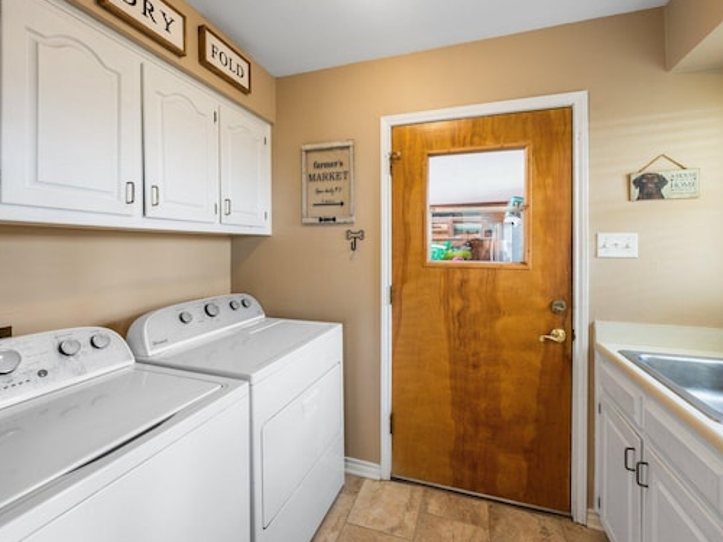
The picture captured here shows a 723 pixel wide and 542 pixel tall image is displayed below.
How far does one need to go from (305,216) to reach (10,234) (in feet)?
4.14

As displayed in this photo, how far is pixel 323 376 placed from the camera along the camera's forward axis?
167 cm

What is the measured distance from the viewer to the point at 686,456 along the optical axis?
3.04 ft

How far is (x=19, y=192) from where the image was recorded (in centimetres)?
96

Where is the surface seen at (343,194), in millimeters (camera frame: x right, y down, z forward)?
(-104, -474, 1959)

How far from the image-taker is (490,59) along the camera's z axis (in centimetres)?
165

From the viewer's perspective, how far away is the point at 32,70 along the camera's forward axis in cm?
97

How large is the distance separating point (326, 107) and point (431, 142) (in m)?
0.71

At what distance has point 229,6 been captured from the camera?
149 centimetres

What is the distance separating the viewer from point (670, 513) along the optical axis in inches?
39.6

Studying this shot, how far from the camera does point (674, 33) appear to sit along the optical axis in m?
1.32

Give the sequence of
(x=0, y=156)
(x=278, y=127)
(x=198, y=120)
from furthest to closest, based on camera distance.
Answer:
(x=278, y=127) > (x=198, y=120) > (x=0, y=156)

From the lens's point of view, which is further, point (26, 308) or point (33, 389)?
point (26, 308)

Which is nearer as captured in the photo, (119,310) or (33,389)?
(33,389)

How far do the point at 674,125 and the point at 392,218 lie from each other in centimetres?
137

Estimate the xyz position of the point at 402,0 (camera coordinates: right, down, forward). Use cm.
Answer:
(19, -124, 141)

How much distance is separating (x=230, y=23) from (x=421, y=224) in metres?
1.42

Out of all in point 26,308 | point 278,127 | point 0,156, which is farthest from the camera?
point 278,127

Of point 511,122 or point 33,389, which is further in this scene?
point 511,122

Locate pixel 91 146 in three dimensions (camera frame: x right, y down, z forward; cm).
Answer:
(-93, -43, 113)

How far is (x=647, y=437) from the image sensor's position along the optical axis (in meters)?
1.13

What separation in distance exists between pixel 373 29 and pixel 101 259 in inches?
67.4

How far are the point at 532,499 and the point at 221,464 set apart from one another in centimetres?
159
